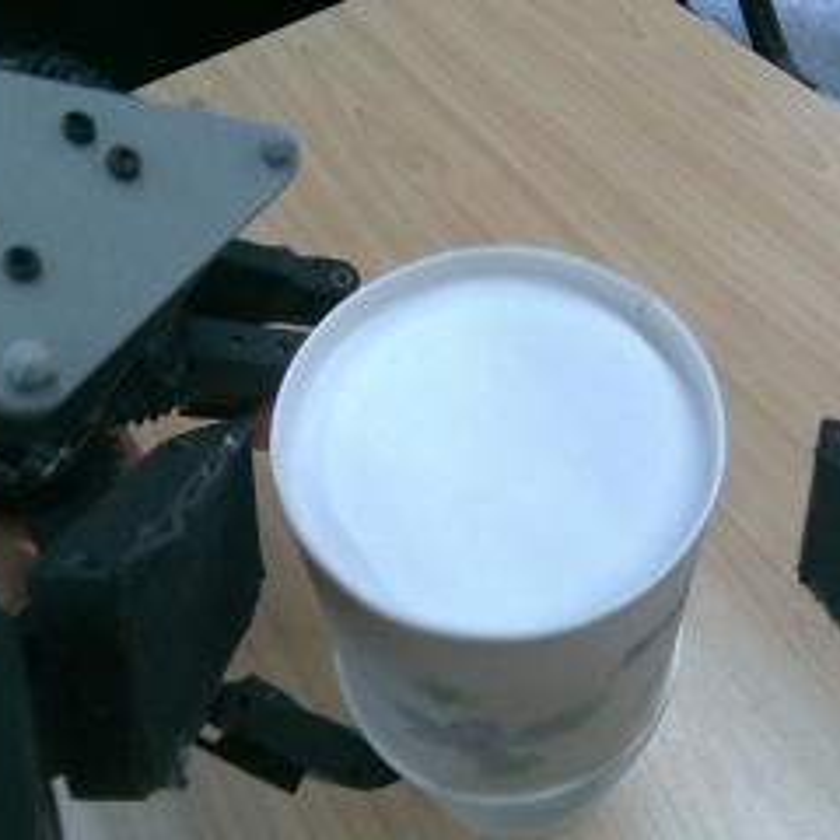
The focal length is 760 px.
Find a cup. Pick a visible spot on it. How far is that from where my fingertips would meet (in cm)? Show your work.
Where the fingertips would meet: at (524, 463), depth ≈ 11.2 cm
Cup: at (498, 432), depth ≈ 10.6 cm
Forward = object depth - fingertip depth = 10.6 - 11.2 = -0.6 cm
Right of the fingertips ≈ -0.4 cm
Down from the fingertips ≈ -0.5 cm
Total distance = √(forward² + right² + down²) = √((-0.6)² + (-0.4)² + (-0.5)²) = 0.9 cm
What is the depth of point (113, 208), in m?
0.110
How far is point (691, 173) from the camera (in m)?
0.379
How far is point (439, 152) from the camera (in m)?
0.402
